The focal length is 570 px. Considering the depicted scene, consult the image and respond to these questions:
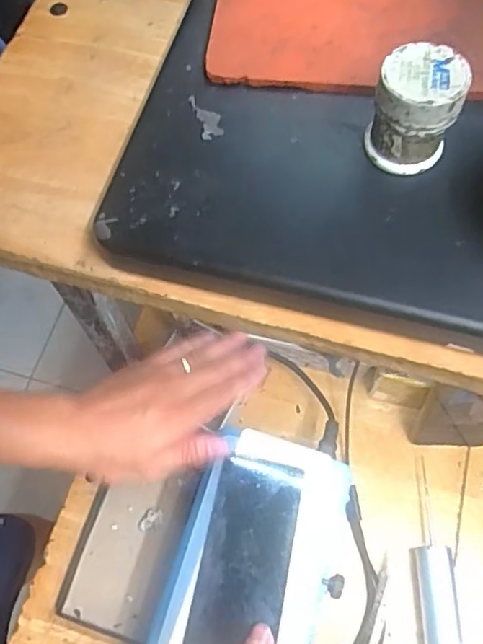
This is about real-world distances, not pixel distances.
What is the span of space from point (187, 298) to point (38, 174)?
10.6cm

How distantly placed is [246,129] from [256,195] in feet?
0.119

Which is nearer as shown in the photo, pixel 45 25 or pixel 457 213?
pixel 457 213

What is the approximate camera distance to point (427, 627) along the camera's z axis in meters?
0.534

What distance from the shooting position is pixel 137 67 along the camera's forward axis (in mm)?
317

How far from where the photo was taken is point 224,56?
27.9cm

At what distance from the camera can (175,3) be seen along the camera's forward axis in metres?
0.333

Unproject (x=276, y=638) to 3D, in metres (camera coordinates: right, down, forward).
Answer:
(0.026, 0.234, 0.429)

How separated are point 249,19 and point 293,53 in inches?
1.37

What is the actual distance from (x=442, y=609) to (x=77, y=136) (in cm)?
50.7

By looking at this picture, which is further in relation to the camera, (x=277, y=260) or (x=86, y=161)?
(x=86, y=161)

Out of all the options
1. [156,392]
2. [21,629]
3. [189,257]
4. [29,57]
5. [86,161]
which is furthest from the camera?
[21,629]

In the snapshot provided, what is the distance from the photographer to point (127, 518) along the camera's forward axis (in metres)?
0.591

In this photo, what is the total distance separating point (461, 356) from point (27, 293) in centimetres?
135.9

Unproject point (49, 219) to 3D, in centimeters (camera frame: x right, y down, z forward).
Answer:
(-9.5, -5.1, 28.0)

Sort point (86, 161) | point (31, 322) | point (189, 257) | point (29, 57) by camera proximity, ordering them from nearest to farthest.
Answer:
1. point (189, 257)
2. point (86, 161)
3. point (29, 57)
4. point (31, 322)

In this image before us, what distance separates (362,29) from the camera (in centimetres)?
28.0

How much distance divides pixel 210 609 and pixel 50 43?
0.407 metres

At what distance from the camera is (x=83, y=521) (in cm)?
59.6

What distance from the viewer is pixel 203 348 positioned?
50.1 cm

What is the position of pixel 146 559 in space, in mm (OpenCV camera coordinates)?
(-95, 237, 575)

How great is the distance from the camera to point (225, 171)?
0.261 meters
